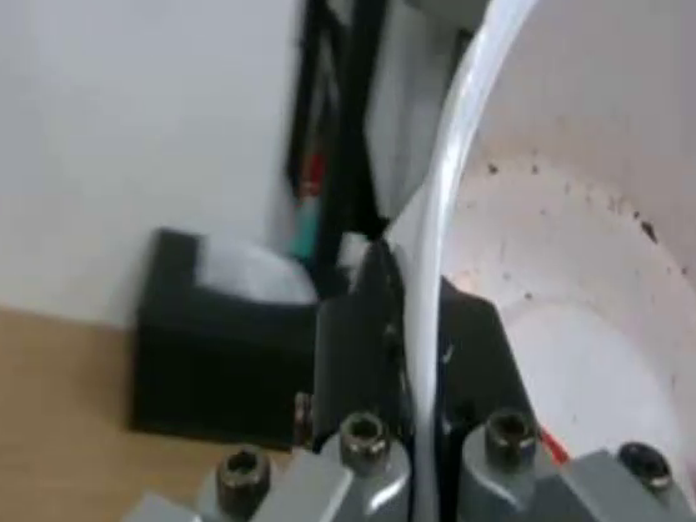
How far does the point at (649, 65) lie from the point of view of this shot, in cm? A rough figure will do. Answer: 20cm.
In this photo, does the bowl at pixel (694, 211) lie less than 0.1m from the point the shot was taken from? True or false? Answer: False.
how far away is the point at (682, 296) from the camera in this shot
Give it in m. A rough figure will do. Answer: 0.22m.
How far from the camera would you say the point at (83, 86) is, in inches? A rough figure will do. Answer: 21in.
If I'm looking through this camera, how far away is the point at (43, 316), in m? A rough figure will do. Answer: 0.61m.
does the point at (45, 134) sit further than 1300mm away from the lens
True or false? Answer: False.
